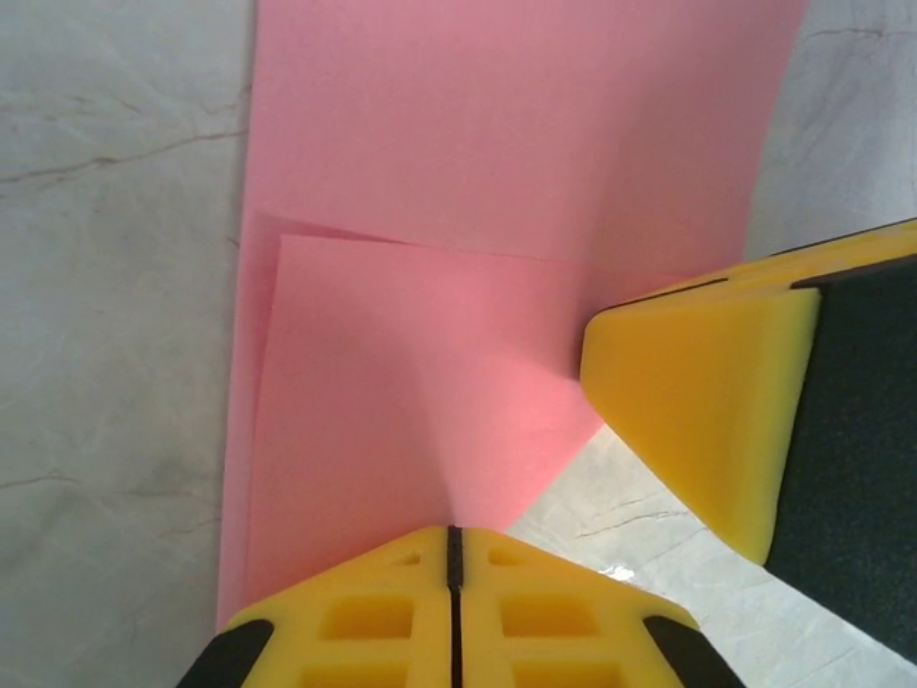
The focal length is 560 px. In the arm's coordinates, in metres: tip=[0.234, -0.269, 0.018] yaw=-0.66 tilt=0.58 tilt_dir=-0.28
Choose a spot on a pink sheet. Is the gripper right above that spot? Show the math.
Pink sheet: at (583, 135)
Going straight down, the gripper lands at: (447, 551)
Gap right in the image ≈ 0.024 m
Gap up in the image ≈ 0.067 m
Image right, in the arm's axes = (cos(yaw), sin(yaw)) = (cos(-0.66), sin(-0.66)) = (0.790, -0.613)
Image up, in the arm's axes = (-sin(yaw), cos(yaw)) = (0.613, 0.790)
Move = gap right × image right + gap up × image up = 0.024 × (0.790, -0.613) + 0.067 × (0.613, 0.790) = (0.060, 0.038) m
New position = tip + move = (0.234, -0.269) + (0.060, 0.038) = (0.294, -0.231) m
Distance to move = √(0.060² + 0.038²) = 0.071 m
Lined up (within 0.02 m)? 0.071 ≥ 0.02, so no
